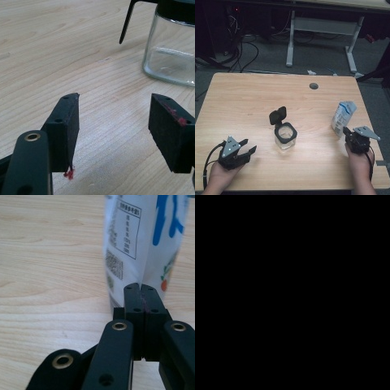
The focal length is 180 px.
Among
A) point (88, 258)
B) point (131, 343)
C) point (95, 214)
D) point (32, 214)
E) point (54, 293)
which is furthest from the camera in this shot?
point (32, 214)

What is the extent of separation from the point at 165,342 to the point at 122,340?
0.019 meters

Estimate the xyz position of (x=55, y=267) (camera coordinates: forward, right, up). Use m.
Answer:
(0.242, -0.053, 0.032)

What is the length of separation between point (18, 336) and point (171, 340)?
15.3cm

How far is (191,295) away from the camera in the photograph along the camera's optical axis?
183mm

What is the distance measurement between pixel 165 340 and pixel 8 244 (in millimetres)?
294

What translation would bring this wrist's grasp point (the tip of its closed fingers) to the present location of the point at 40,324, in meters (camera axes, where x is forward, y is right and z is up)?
(0.073, -0.081, -0.025)

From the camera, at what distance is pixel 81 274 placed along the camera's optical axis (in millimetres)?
228

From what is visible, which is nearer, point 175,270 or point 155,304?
point 155,304

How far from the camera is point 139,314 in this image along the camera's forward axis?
0.077m

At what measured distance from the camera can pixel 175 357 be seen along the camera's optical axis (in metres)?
0.059

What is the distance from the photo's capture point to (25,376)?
150 mm

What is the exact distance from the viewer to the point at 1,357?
16.4 cm

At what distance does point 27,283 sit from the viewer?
226 millimetres

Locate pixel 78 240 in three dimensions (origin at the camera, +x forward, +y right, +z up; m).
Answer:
(0.284, -0.029, 0.082)

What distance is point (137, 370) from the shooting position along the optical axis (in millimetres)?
139

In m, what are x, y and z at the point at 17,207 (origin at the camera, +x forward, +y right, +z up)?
(0.395, -0.164, 0.177)

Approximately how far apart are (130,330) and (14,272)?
21.5cm

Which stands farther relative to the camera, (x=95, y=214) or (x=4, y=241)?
(x=95, y=214)

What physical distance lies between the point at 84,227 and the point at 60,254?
0.265ft

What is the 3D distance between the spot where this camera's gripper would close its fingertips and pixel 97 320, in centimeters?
7.5

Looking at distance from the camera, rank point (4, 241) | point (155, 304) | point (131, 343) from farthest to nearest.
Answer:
1. point (4, 241)
2. point (155, 304)
3. point (131, 343)

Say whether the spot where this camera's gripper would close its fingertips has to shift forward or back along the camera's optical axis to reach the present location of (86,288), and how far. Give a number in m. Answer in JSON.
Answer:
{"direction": "forward", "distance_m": 0.099}

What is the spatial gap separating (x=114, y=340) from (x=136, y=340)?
2.0cm

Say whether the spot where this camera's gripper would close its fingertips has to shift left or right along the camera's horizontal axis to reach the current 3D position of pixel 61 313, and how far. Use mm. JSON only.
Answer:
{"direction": "left", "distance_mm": 62}

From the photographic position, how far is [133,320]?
7.8 centimetres
